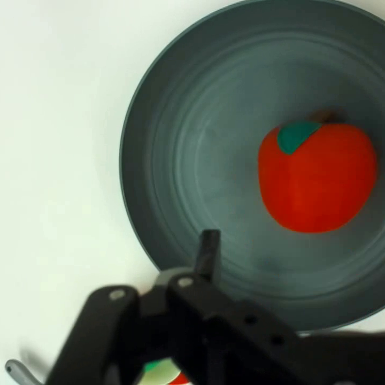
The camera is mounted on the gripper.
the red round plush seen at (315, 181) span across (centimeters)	8.1
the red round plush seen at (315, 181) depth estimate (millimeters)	244
